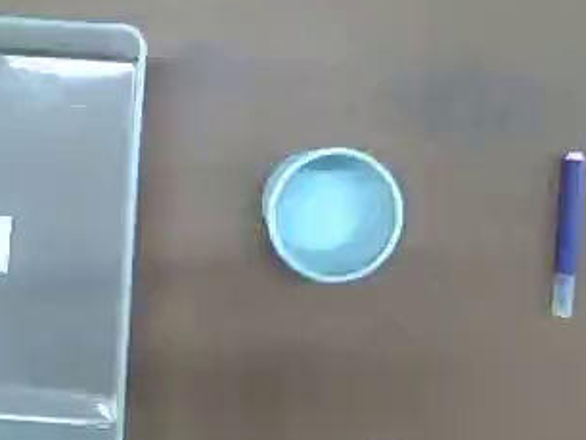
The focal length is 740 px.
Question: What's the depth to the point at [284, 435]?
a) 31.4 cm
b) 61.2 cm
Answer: b

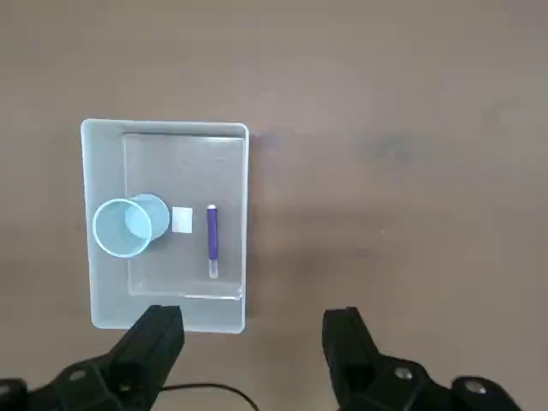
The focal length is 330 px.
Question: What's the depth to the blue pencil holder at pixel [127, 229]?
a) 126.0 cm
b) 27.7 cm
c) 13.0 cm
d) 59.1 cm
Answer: d

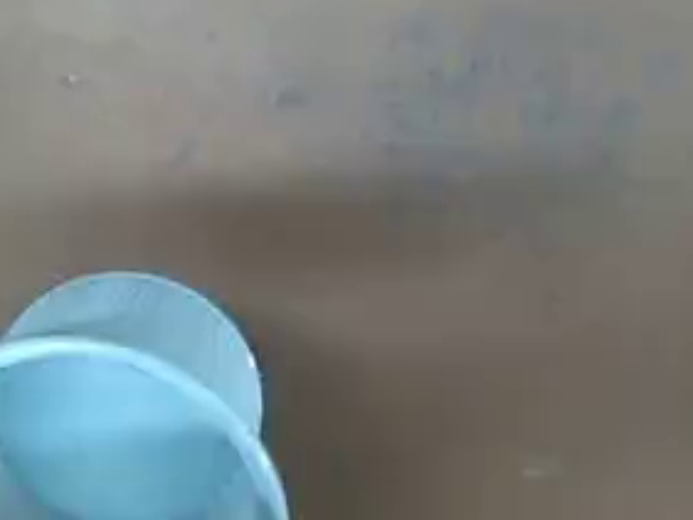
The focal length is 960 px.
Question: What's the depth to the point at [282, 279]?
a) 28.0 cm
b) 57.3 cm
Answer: a

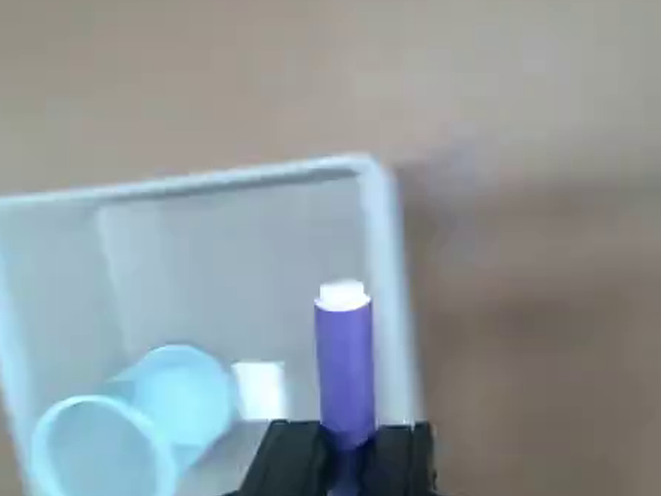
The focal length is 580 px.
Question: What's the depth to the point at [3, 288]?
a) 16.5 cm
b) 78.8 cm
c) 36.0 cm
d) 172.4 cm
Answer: c

